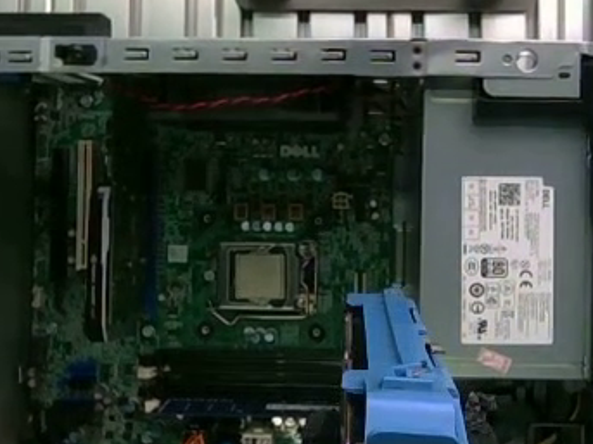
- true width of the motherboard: 25 centimetres
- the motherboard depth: 46 centimetres
